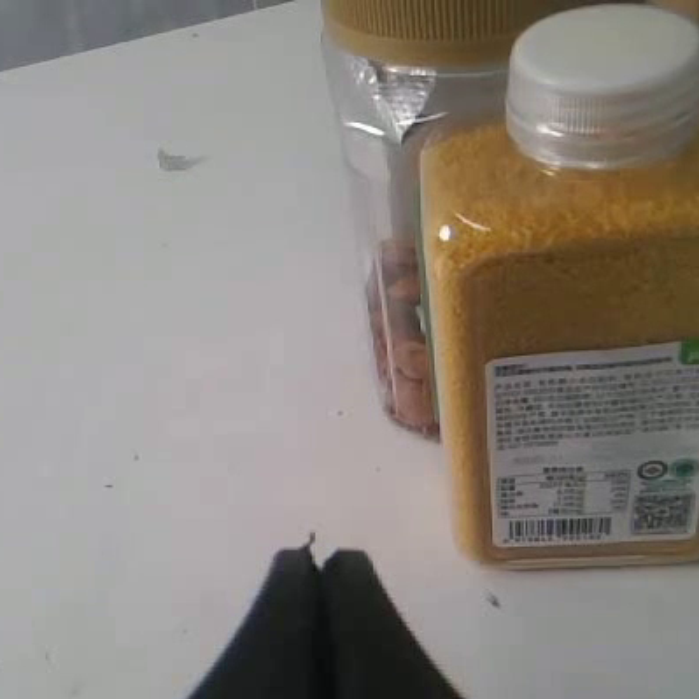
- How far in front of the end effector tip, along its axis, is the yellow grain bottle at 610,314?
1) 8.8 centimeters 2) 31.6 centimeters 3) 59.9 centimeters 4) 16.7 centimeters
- 1
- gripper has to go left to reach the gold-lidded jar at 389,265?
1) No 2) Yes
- 1
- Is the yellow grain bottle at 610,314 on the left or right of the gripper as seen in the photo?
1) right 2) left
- 1
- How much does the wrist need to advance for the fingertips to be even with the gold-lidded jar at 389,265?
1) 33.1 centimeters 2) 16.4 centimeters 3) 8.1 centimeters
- 2
